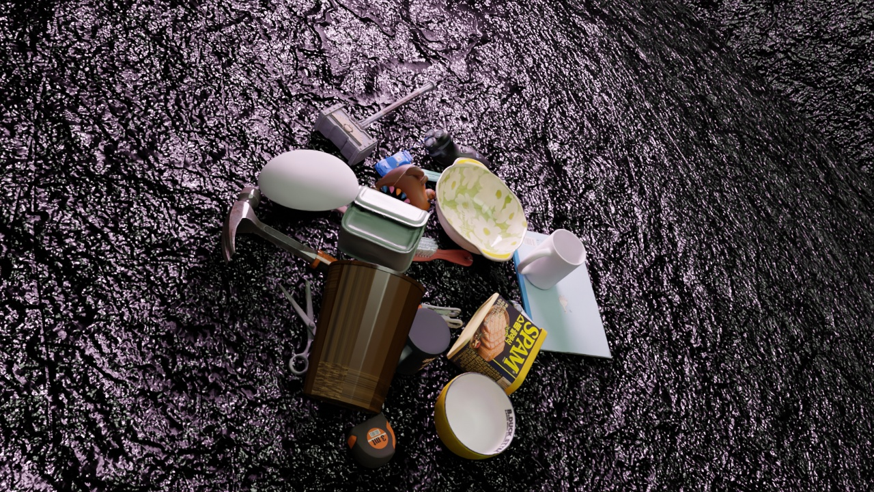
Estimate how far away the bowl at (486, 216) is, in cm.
112.0
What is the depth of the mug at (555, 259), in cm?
111.4
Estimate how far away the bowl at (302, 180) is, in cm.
93.2
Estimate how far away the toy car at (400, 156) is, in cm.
110.4
